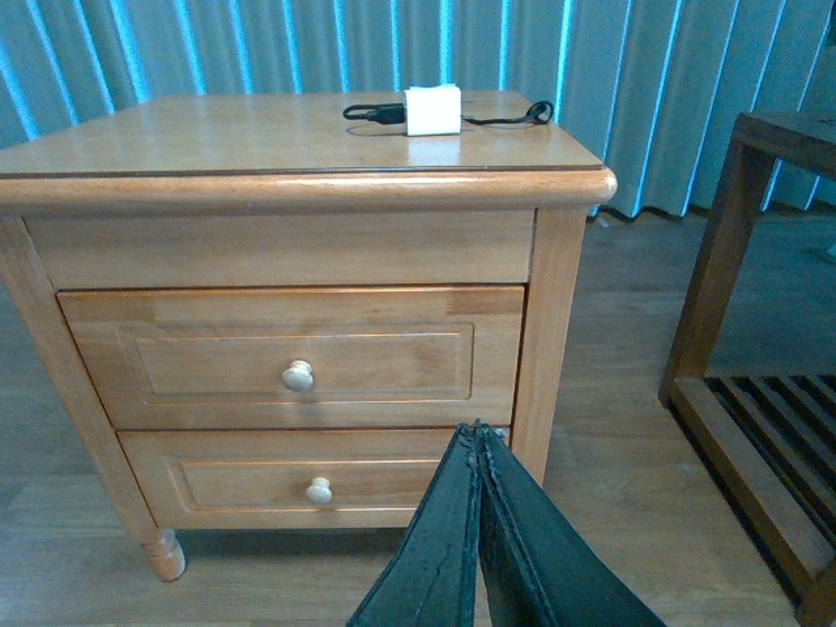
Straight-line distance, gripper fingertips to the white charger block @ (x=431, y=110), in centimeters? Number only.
39.3
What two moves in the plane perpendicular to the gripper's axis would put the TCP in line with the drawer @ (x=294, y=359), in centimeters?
left 11.5 and down 18.2
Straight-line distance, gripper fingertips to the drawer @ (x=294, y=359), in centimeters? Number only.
36.2
